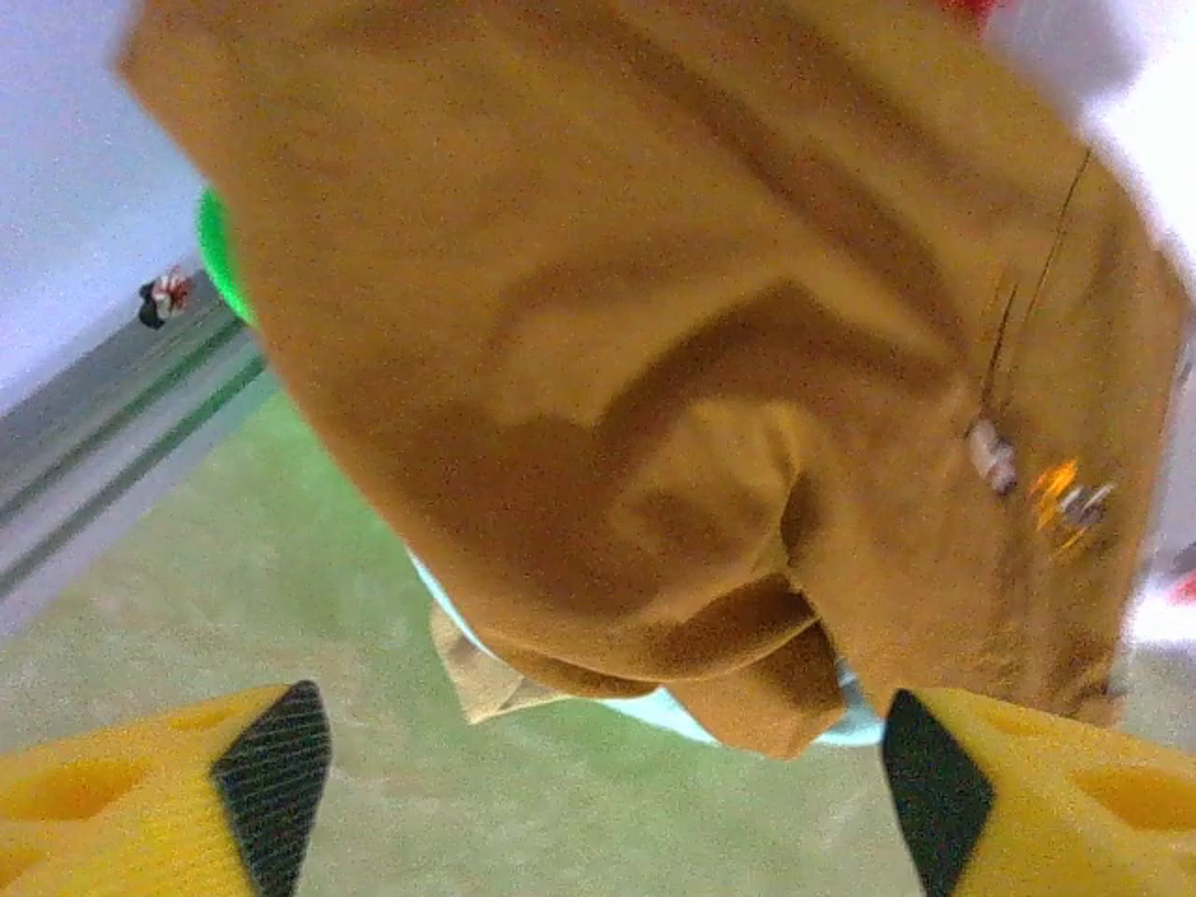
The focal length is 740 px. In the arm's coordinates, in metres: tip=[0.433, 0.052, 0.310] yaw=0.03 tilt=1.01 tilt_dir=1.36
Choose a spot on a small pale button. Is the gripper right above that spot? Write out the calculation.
Small pale button: pixel (991, 455)
Where the gripper would land: (385, 768)
Gap right in the picture ≈ 0.149 m
Gap up in the picture ≈ 0.085 m
Picture right, in the arm's axes = (cos(yaw), sin(yaw)) = (cos(0.03), sin(0.03)) = (1.000, 0.030)
Picture up, in the arm's axes = (-sin(yaw), cos(yaw)) = (-0.030, 1.000)
Move = gap right × picture right + gap up × picture up = 0.149 × (1.000, 0.030) + 0.085 × (-0.030, 1.000) = (0.146, 0.089) m
Goal = tip + move = (0.433, 0.052) + (0.146, 0.089) = (0.579, 0.141) m
Length of the move = √(0.146² + 0.089²) = 0.171 m
Lined up (within 0.02 m)? 0.171 ≥ 0.02, so no
